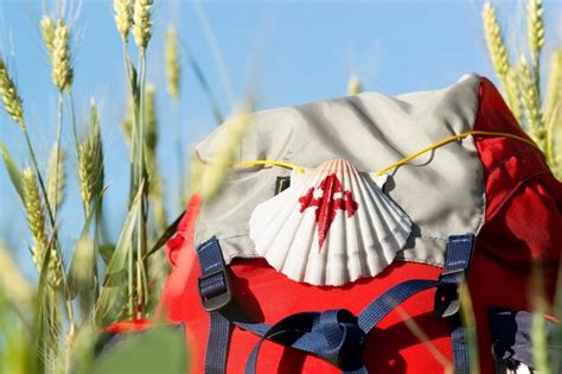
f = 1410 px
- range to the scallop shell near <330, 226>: 104.4 cm
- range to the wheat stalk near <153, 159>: 131.0 cm
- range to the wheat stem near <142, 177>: 120.2 cm
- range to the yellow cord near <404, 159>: 107.4 cm
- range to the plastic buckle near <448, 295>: 99.8 cm
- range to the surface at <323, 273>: 102.5 cm
